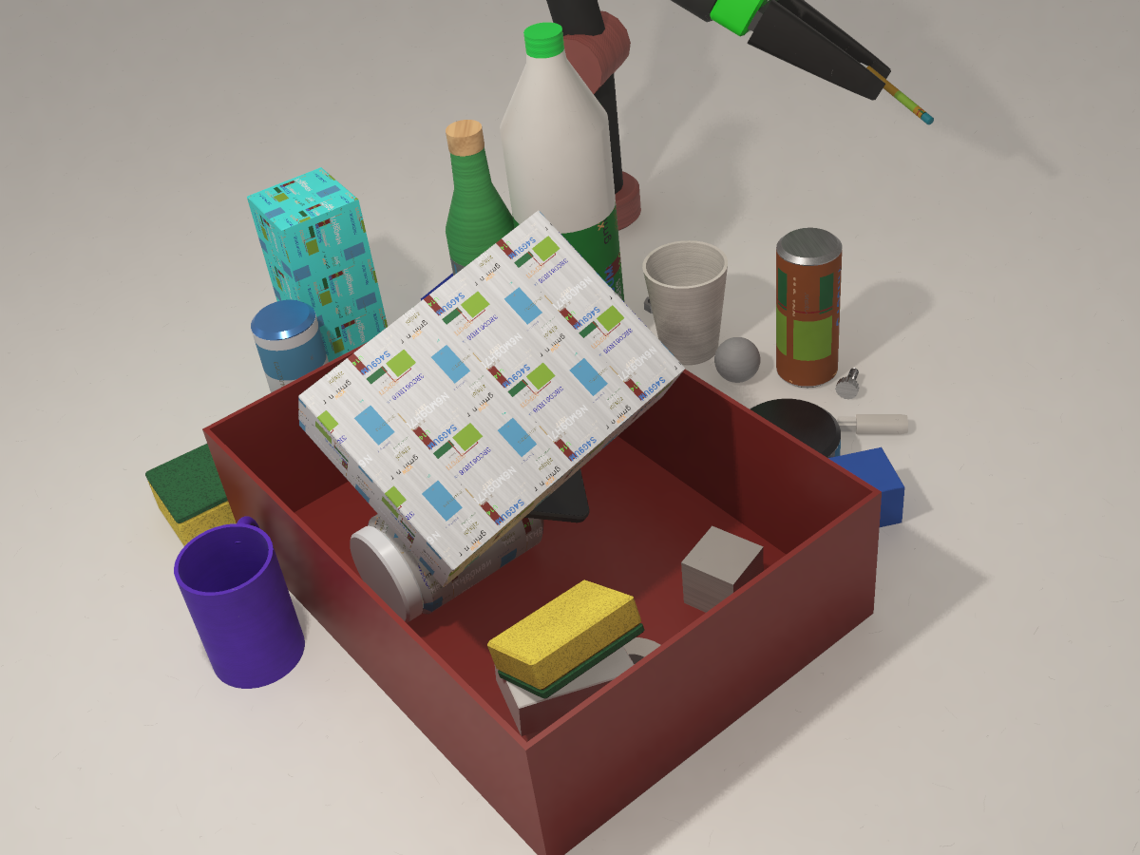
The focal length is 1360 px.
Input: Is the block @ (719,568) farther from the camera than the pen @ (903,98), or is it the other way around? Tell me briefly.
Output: The pen, by depth.
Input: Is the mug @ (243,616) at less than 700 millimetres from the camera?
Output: Nope
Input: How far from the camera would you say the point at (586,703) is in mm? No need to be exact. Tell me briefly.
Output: The depth is 788 millimetres.
